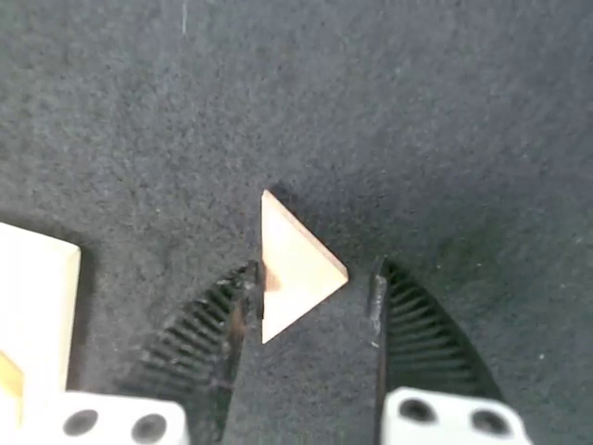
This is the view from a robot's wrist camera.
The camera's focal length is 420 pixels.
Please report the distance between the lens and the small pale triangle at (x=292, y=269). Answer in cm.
12.0 centimetres
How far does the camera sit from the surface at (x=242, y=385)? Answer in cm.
14.7 centimetres
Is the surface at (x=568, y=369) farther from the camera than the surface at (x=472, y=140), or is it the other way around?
The surface at (x=568, y=369)
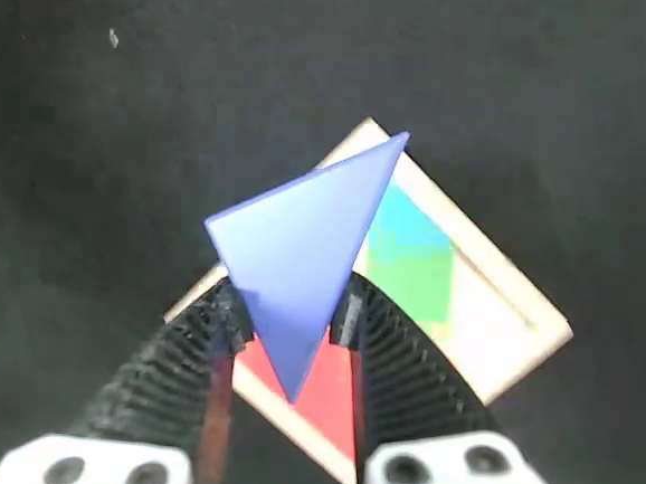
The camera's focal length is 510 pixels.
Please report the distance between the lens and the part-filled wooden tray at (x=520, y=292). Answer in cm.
21.7 centimetres
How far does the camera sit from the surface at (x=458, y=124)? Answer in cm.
20.1 centimetres
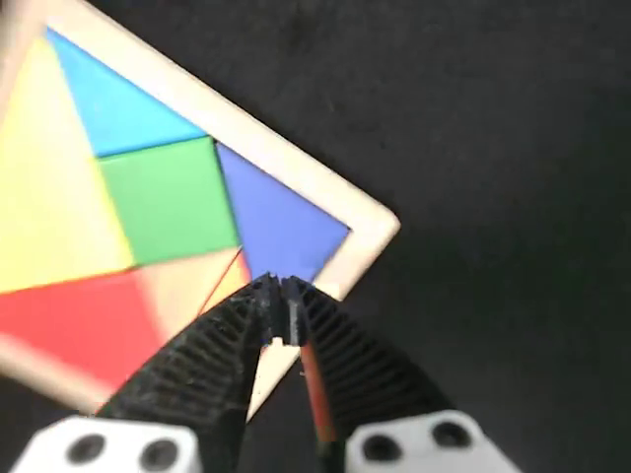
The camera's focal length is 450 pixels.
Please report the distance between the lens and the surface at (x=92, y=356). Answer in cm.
16.2 centimetres
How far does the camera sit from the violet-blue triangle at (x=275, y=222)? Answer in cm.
14.9 centimetres
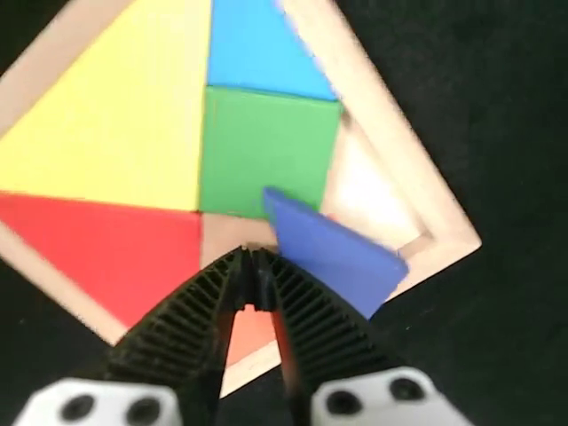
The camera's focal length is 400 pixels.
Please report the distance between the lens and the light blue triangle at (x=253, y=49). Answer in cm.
10.5 centimetres
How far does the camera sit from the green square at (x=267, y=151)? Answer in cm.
11.5 centimetres
